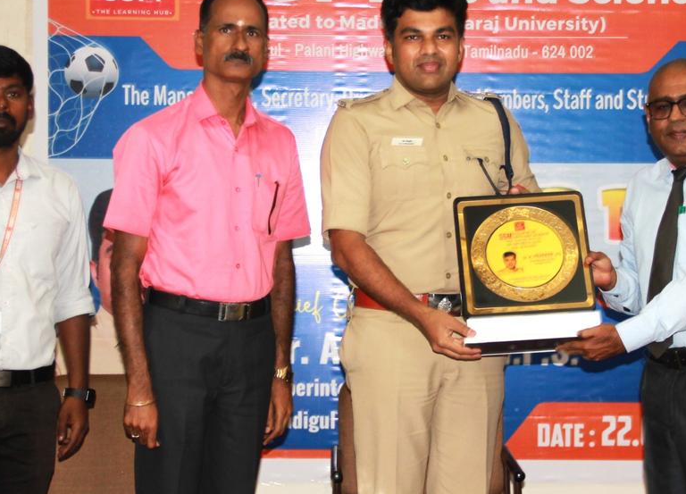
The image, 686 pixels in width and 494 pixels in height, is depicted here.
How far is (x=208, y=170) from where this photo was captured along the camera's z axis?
10.8ft

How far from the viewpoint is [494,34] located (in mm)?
4350

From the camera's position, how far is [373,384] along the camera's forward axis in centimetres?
305

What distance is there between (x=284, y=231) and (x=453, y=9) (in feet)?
3.09

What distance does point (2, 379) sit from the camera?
10.6 feet

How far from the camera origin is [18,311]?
3267mm

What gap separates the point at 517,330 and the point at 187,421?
1.08 m

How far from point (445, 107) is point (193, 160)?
2.70 ft

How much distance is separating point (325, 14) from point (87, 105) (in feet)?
3.56

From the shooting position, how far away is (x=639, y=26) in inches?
169

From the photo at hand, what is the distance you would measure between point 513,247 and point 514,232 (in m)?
0.05

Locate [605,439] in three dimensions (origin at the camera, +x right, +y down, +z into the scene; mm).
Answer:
(1145, 838, 4349)

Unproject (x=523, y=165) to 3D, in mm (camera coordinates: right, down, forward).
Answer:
(599, -269, 3343)

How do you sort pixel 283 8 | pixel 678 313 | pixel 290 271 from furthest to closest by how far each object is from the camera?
pixel 283 8 → pixel 290 271 → pixel 678 313

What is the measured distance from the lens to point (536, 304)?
297 centimetres

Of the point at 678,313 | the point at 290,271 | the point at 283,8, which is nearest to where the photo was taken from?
the point at 678,313

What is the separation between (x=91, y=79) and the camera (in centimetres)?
437

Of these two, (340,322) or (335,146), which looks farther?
(340,322)

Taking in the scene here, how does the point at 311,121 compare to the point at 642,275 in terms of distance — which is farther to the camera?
the point at 311,121

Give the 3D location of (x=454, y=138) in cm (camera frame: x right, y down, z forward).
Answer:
(35, -34, 319)

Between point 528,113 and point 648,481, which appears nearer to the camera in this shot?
point 648,481

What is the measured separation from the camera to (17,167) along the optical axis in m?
3.38

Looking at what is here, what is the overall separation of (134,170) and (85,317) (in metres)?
0.61
